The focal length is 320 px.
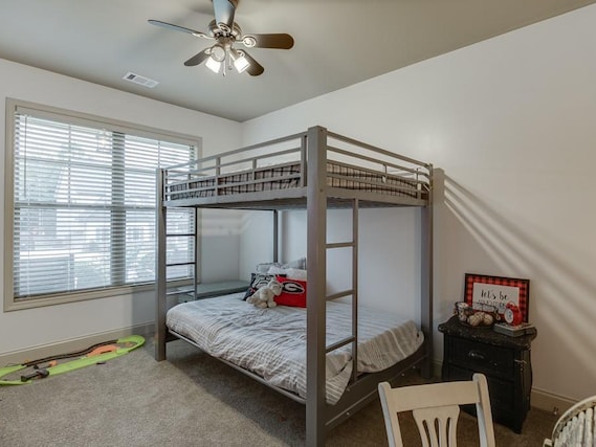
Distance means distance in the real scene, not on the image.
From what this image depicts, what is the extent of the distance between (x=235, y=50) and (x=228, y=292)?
259cm

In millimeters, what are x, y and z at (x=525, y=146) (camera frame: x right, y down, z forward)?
(1616, -551, 2250)

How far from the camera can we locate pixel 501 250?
2337mm

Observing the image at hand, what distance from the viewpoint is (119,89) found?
3.43m

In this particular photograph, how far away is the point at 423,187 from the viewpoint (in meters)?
2.61

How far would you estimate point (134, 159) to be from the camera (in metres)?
3.64

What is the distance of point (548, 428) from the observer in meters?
1.96

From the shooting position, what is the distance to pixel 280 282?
3.13 m

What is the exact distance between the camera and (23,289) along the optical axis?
2.97m

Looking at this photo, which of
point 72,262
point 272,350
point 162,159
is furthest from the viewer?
point 162,159

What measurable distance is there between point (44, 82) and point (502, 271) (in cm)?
425

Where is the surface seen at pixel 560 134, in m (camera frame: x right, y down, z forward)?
(1.76, -0.60, 2.11)

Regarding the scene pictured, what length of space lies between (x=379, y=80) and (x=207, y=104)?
200 cm

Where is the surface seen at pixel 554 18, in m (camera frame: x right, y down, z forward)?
(1.72, -1.38, 2.12)

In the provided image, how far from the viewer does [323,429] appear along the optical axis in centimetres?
171

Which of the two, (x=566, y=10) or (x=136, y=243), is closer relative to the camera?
(x=566, y=10)

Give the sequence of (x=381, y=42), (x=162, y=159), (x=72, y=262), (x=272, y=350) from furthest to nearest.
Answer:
1. (x=162, y=159)
2. (x=72, y=262)
3. (x=381, y=42)
4. (x=272, y=350)

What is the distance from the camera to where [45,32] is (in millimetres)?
2420

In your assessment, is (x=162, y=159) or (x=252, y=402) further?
(x=162, y=159)

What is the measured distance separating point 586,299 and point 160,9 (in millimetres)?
3330

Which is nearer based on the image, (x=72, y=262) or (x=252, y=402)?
(x=252, y=402)

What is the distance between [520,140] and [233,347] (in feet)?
8.23

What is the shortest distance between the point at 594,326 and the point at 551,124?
1.34m
